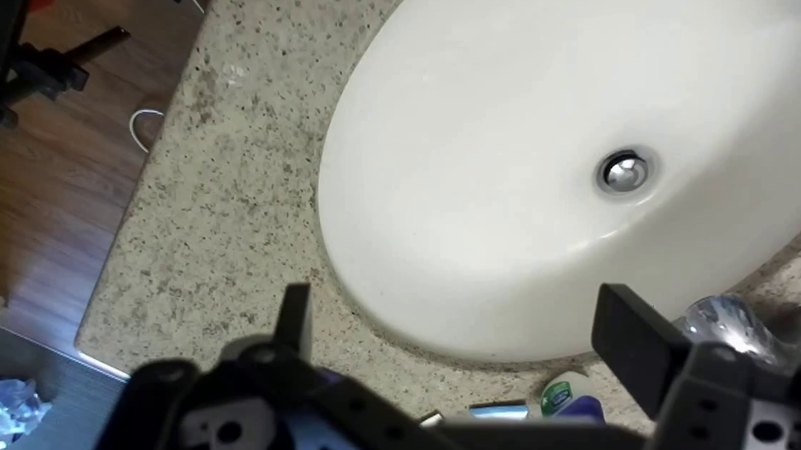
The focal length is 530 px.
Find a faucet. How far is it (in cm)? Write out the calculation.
Position in the image: (724, 323)
Edges: (686, 309), (779, 341)
Size in pixels = √((779 - 686)² + (341 - 309)²) = 98 px
True size ≈ 6.4 cm
Depth = focal length · true size / size in pixels = 530 · 6.4 / 98 = 34.6 cm
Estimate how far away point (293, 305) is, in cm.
14.0
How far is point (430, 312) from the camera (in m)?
0.49
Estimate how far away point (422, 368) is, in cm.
49.1
